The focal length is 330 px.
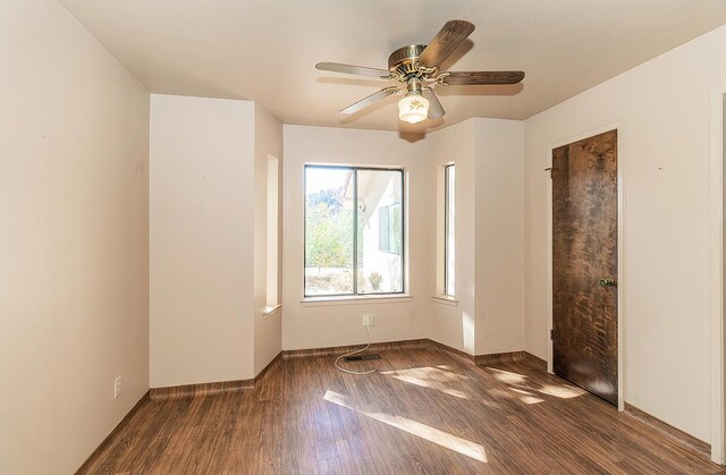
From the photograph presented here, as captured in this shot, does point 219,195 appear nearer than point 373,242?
Yes

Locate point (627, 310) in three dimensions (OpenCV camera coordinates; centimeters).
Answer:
(205, 56, 253)

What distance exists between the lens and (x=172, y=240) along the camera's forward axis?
2852 millimetres

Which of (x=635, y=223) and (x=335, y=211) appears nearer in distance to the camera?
(x=635, y=223)

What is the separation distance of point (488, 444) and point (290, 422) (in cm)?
140

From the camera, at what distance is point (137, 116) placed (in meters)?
2.61

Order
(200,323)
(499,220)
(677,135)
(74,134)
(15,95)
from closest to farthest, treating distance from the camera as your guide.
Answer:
(15,95)
(74,134)
(677,135)
(200,323)
(499,220)

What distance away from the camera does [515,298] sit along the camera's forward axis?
3.63 metres

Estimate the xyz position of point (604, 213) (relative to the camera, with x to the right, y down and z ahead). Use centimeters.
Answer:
(199, -20, 270)

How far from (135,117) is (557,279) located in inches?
156

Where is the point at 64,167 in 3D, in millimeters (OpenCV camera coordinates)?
(-1608, -378, 1760)

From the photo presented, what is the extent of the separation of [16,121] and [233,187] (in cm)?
157

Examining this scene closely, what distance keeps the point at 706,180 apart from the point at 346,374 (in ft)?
10.3

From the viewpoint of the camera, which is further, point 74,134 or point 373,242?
point 373,242

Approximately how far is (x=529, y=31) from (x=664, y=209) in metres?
1.55

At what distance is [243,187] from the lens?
9.84 feet

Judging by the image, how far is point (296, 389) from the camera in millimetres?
2973

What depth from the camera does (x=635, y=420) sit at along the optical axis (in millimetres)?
2422

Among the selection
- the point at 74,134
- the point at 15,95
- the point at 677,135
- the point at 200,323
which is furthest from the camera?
the point at 200,323

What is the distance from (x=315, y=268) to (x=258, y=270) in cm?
93

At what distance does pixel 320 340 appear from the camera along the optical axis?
3.79m

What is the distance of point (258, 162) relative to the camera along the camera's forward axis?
10.2 ft

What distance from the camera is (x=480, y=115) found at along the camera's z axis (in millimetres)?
3445
